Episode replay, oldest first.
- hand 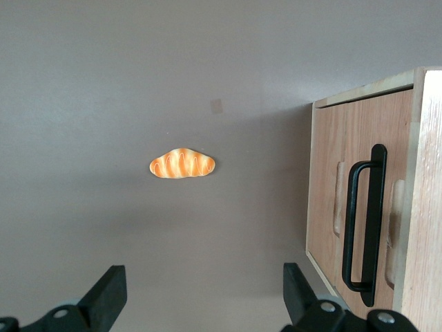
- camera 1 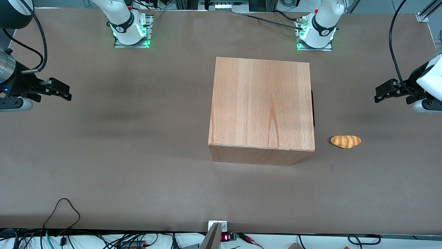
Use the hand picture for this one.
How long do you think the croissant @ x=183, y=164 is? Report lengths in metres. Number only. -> 0.138
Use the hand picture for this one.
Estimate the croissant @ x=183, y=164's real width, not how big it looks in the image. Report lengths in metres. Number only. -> 0.062
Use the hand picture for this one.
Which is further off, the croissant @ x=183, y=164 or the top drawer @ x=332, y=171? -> croissant
